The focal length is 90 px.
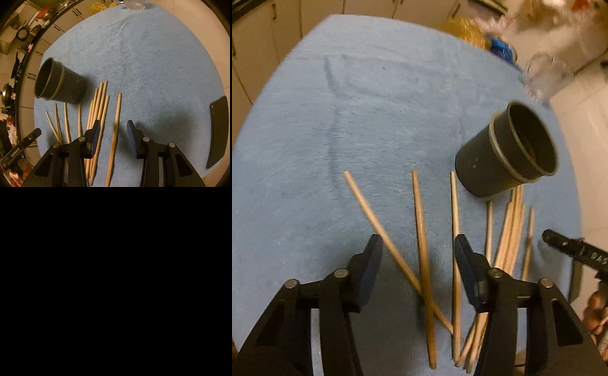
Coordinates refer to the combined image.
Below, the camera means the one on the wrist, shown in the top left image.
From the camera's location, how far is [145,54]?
0.158m

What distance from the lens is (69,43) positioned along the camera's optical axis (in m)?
0.275

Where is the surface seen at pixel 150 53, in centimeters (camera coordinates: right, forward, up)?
(7.7, 15.5, 9.5)

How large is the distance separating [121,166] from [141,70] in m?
0.191

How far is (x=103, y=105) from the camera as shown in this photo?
17.2cm

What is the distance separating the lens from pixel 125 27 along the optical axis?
190 millimetres

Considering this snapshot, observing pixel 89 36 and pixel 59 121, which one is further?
pixel 89 36

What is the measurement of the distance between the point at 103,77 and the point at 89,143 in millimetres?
141

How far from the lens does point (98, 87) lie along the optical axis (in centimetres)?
18.3

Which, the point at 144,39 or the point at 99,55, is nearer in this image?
the point at 144,39

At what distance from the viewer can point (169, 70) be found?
0.446 feet

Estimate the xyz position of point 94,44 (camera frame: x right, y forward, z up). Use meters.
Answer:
(-0.055, 0.216, 0.158)

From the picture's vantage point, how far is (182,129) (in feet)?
0.365

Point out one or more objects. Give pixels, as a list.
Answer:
- flat black slab (218, 129)

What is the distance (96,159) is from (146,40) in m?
0.291

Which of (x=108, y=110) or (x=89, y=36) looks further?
(x=89, y=36)

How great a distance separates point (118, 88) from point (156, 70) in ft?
0.267

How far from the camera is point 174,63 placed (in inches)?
5.25
